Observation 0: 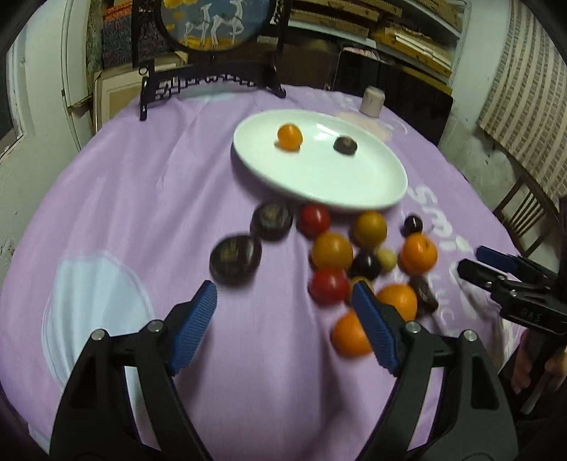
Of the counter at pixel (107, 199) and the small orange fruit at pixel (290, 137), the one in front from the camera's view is the counter.
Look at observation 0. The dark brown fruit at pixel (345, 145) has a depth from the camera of 0.32 metres.
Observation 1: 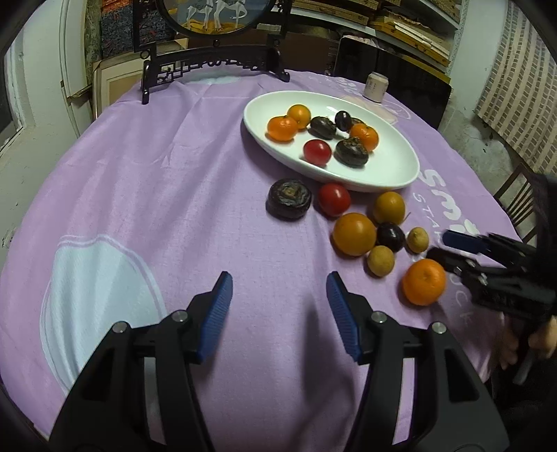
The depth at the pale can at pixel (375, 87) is 0.49 metres.
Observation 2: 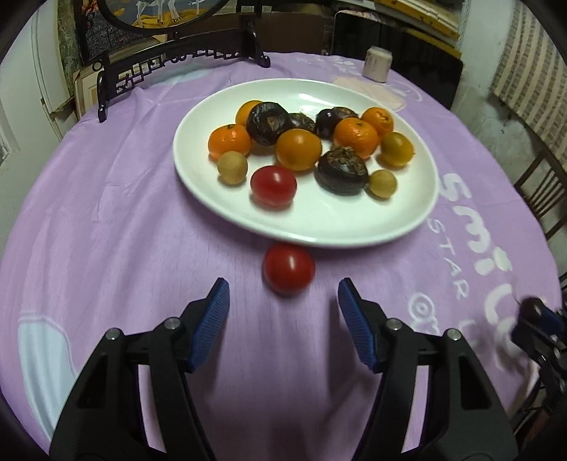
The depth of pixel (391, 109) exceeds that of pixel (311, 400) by 0.21 metres.
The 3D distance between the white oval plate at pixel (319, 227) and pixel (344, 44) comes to 3.26 metres.
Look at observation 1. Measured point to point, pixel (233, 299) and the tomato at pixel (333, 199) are 0.12 metres apart.
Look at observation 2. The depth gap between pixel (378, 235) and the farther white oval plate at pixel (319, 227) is 0.03 metres.
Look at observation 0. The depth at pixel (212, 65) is 0.42 metres.
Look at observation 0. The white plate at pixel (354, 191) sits 0.27 metres from the camera.
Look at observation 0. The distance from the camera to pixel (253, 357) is 0.13 metres.
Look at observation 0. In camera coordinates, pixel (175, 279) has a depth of 0.16 metres.
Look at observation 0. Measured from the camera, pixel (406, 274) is 0.20 metres away.
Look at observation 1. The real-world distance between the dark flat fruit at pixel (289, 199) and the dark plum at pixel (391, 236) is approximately 0.10 metres.
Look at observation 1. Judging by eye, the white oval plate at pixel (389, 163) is 0.28 metres from the camera.
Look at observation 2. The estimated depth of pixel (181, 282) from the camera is 0.13 metres.
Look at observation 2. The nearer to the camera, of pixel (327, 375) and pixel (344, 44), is pixel (327, 375).
